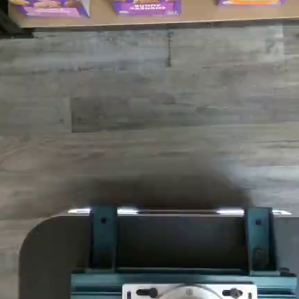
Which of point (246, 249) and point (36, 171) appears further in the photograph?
point (36, 171)

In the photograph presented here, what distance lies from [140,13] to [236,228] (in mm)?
509

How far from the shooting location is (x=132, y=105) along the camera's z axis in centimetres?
99.1

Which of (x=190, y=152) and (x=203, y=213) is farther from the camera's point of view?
(x=190, y=152)

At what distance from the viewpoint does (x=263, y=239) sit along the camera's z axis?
62.9 cm

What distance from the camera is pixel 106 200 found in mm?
989

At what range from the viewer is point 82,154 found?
3.257 feet

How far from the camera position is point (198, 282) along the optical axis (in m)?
0.573

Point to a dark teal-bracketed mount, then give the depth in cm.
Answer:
(184, 278), 57.3 cm

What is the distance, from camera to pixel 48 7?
84.6 centimetres

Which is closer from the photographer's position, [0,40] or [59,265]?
[59,265]

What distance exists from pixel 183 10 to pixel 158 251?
534 millimetres

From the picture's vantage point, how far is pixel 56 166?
3.262 ft

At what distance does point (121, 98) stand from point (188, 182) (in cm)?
25.2

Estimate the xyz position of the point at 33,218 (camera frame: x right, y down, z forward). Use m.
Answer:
(-0.273, 0.161, 0.991)

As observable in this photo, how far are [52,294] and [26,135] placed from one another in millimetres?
447

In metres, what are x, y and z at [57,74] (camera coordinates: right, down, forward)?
(-0.217, -0.177, 0.998)

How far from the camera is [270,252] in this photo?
2.055ft
